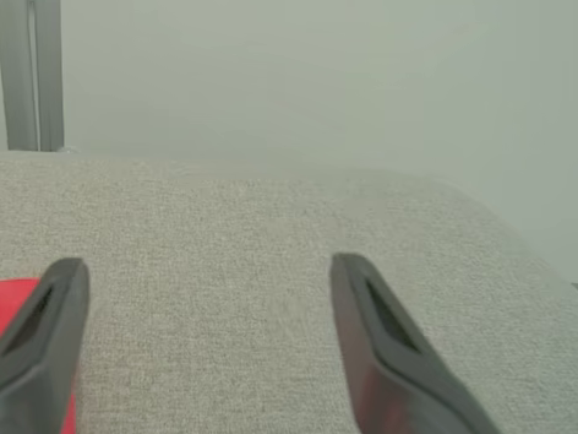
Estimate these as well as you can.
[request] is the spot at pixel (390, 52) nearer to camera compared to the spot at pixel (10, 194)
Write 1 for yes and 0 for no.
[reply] 0
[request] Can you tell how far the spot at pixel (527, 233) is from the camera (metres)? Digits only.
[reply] 0.976
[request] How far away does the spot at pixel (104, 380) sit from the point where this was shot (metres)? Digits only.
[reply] 0.260
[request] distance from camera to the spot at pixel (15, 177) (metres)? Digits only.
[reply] 0.415
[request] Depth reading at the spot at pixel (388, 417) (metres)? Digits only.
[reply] 0.084
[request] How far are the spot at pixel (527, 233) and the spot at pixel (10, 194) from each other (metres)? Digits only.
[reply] 0.802
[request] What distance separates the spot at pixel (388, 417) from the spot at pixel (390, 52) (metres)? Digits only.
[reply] 0.753
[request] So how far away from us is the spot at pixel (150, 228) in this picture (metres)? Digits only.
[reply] 0.380
